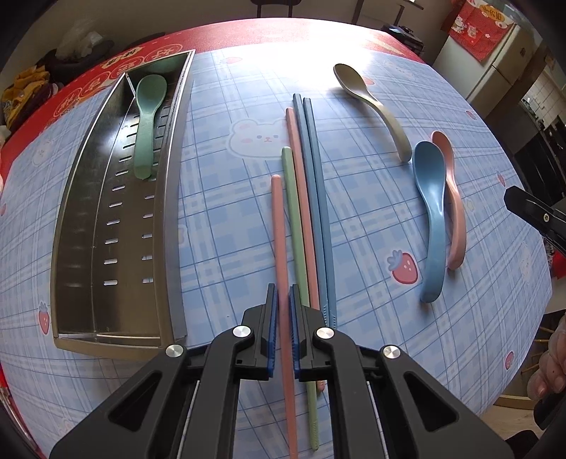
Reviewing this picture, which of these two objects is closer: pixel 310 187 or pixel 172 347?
pixel 172 347

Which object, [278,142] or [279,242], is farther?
[278,142]

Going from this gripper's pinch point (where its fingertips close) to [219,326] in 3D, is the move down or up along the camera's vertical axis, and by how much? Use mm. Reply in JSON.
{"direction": "down", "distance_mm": 21}

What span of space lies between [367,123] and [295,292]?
7.21 inches

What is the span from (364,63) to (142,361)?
449 mm

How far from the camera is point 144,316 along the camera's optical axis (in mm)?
116

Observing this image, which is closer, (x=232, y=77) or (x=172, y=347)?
(x=172, y=347)

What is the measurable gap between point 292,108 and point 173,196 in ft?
0.44

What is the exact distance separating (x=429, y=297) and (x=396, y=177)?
106 mm

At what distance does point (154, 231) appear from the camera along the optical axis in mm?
95

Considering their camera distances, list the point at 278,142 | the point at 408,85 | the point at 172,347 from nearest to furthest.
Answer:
the point at 172,347
the point at 278,142
the point at 408,85

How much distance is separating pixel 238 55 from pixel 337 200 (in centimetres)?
25.8

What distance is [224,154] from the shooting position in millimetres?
161

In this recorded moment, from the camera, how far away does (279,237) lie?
13.9 centimetres

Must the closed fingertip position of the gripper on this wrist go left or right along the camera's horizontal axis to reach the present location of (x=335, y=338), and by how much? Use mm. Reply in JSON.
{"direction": "right", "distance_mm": 21}

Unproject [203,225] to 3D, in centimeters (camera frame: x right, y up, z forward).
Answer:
(-5.2, 0.6, 14.0)

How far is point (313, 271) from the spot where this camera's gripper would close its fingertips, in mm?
24

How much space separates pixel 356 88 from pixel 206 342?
0.916ft

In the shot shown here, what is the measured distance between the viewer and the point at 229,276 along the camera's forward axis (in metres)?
0.13

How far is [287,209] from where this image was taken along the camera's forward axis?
0.491ft

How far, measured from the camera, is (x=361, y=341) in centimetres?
12.3

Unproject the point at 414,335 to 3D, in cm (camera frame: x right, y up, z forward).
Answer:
(9.8, -7.4, 12.6)

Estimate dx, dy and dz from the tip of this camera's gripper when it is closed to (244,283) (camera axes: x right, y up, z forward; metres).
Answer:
(-0.022, 0.005, 0.000)

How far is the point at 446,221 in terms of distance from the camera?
16.1cm

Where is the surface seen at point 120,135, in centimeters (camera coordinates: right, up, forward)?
(-16.7, 10.3, 16.3)

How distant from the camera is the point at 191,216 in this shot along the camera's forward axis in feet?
0.47

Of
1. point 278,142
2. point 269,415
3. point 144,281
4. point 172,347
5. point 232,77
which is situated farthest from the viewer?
point 232,77
